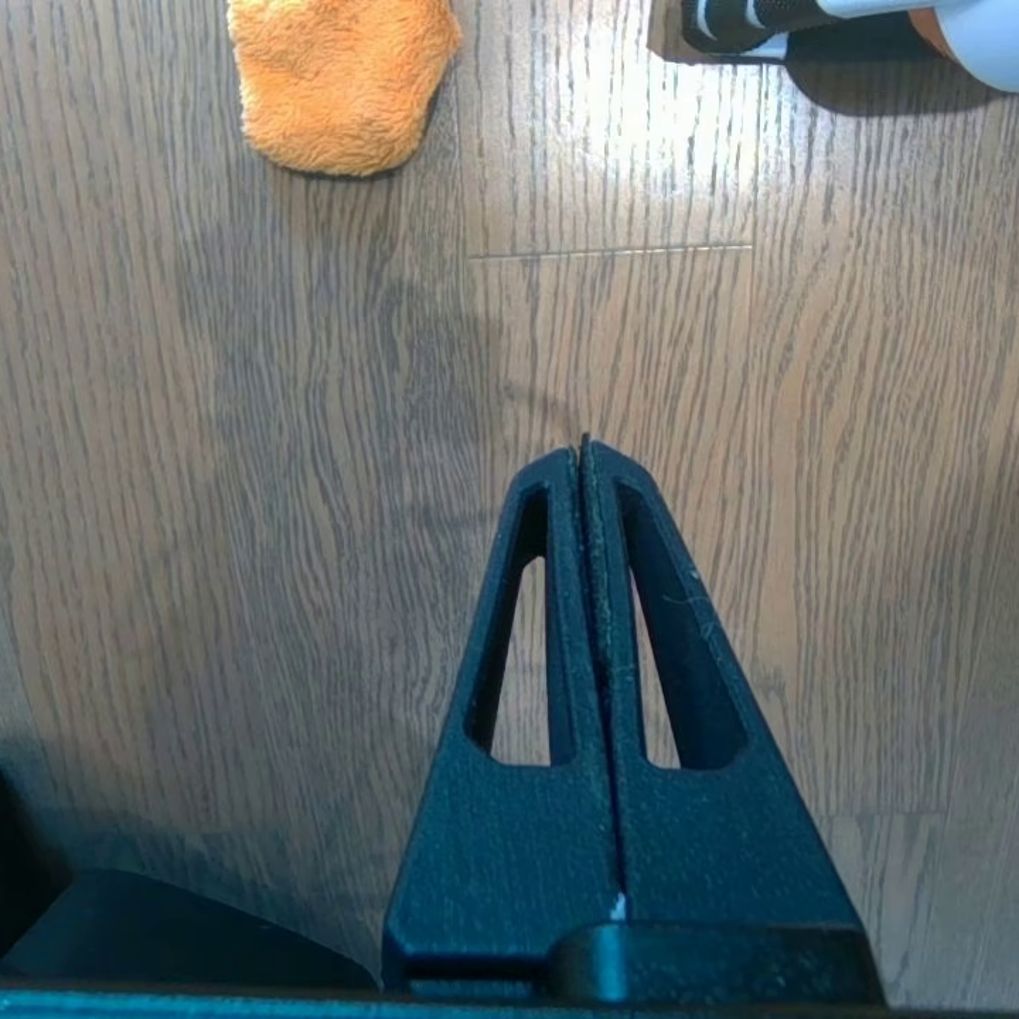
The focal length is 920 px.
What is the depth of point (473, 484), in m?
0.446
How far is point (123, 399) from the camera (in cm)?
43.2
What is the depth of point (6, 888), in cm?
49.4
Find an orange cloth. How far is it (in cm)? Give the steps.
Location: (338, 78)
Endpoints: (239, 88), (438, 88)
Apparent size = 438 − 239 = 199 px
Real size ≈ 8.1 cm
Distance = focal length × real size ÷ apparent size = 920 × 8.1 ÷ 199 = 37.4 cm
